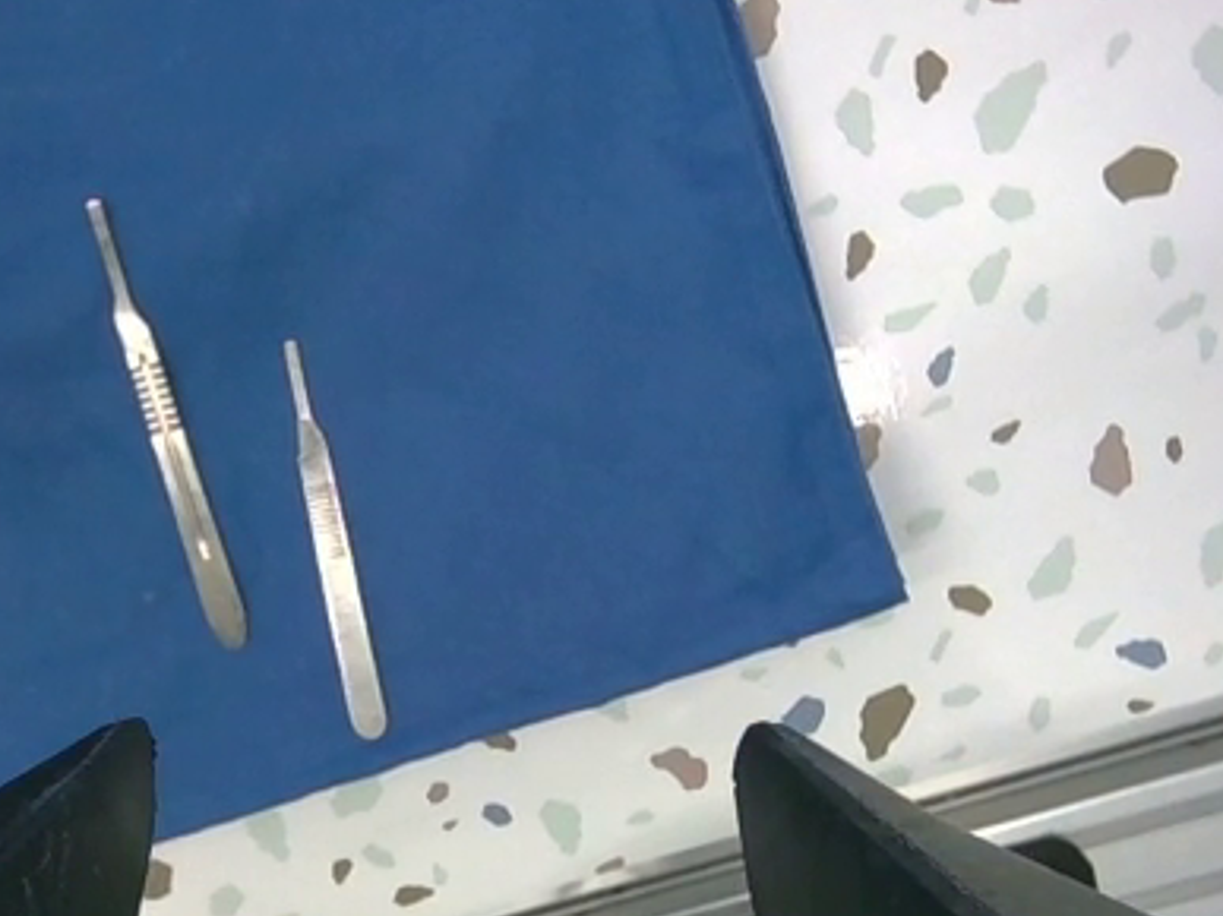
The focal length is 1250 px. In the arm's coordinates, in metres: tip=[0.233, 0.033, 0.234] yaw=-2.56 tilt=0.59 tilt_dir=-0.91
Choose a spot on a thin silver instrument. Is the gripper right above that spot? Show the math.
Thin silver instrument: pixel (137, 339)
Spot straight below the gripper: (491, 449)
Error right in the picture ≈ -0.100 m
Error up in the picture ≈ 0.032 m
Picture right, in the arm's axes = (cos(yaw), sin(yaw)) = (cos(-2.56), sin(-2.56)) = (-0.836, -0.549)
Picture up, in the arm's axes = (-sin(yaw), cos(yaw)) = (0.549, -0.836)
Move = error right × picture right + error up × picture up = -0.100 × (-0.836, -0.549) + 0.032 × (0.549, -0.836) = (0.101, 0.028) m
Target = tip + move = (0.233, 0.033) + (0.101, 0.028) = (0.334, 0.061) m
Distance to move = √(0.101² + 0.028²) = 0.105 m
Lined up (within 0.02 m)? 0.105 ≥ 0.02, so no
